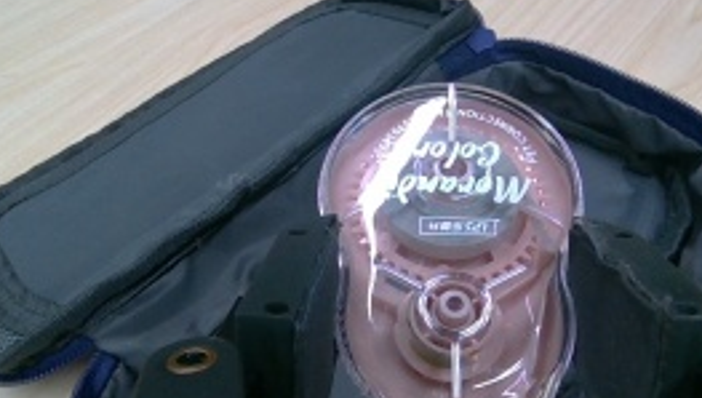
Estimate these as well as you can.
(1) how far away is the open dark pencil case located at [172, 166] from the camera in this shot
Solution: 21.4 centimetres
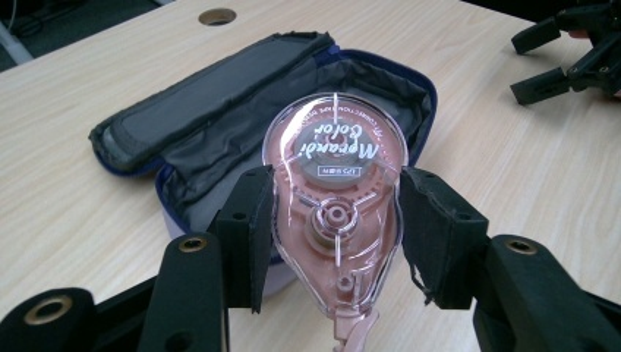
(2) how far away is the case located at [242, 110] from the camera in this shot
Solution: 25.3 centimetres
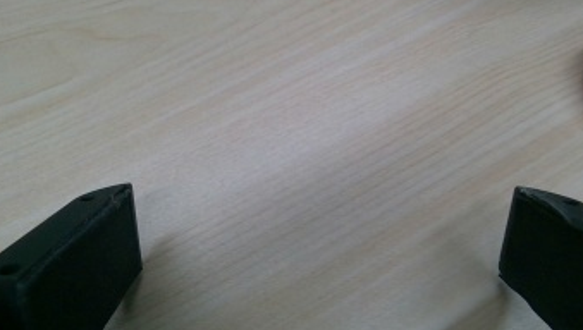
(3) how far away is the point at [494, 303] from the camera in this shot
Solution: 9.4 centimetres
